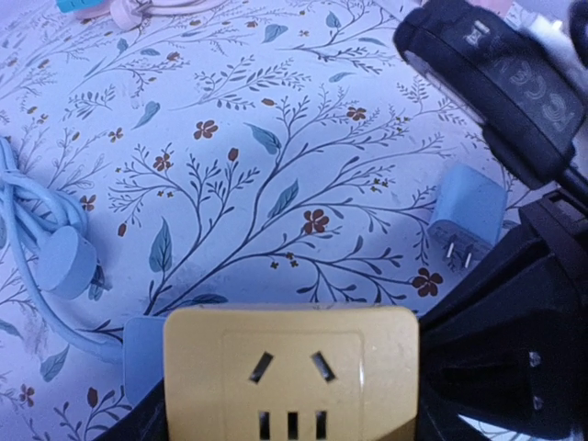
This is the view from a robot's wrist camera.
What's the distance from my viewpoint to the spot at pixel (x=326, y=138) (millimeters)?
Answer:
Its depth is about 199 mm.
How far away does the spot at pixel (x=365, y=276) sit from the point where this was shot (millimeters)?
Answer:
That's 165 mm.
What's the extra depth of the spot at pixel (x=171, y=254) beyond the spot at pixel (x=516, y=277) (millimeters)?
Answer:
The spot at pixel (x=171, y=254) is farther by 90 mm.
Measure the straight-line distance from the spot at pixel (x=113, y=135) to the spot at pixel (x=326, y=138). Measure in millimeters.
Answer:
That's roughly 151 mm.
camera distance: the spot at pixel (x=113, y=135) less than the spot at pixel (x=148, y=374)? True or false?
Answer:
false
